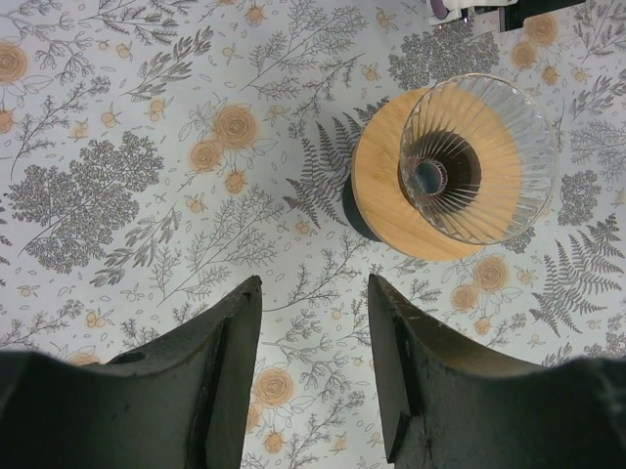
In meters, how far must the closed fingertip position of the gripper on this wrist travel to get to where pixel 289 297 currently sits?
0.246

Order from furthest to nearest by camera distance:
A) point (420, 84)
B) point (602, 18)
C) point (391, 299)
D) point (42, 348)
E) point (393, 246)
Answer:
point (602, 18) > point (420, 84) > point (42, 348) > point (393, 246) > point (391, 299)

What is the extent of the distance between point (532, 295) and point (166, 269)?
1.291 ft

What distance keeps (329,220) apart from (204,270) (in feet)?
0.440

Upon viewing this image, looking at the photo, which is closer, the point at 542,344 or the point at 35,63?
the point at 35,63

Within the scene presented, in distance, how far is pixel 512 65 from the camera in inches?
16.88

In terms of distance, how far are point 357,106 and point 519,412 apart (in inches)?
15.42

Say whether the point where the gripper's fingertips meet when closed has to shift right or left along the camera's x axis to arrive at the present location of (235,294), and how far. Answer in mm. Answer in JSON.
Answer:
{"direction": "left", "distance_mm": 25}

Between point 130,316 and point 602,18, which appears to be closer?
point 130,316

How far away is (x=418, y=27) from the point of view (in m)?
0.414

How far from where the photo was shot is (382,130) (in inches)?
10.11

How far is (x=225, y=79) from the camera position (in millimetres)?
385

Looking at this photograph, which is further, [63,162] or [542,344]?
[542,344]

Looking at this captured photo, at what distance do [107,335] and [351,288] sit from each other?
0.243 meters

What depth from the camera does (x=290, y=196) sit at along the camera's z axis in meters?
0.391

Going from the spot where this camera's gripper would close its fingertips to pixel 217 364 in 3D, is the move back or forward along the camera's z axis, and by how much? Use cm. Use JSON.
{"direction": "back", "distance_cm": 6.5}

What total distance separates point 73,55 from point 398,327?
0.421 m

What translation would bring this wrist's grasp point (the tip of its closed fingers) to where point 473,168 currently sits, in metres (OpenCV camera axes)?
(0.110, -0.066, 0.116)

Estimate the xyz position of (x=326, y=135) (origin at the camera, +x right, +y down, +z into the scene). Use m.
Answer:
(0.008, -0.104, 0.398)

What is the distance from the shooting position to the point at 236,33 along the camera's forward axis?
387mm

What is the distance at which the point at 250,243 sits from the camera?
385mm

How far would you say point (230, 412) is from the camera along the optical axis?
96mm

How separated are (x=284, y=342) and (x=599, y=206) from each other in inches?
15.40

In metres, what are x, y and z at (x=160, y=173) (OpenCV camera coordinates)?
(-0.155, -0.061, 0.374)

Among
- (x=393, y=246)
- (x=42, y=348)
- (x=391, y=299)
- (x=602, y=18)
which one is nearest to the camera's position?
(x=391, y=299)

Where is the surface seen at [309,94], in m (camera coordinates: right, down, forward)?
(-0.010, -0.146, 0.396)

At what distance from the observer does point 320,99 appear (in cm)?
39.8
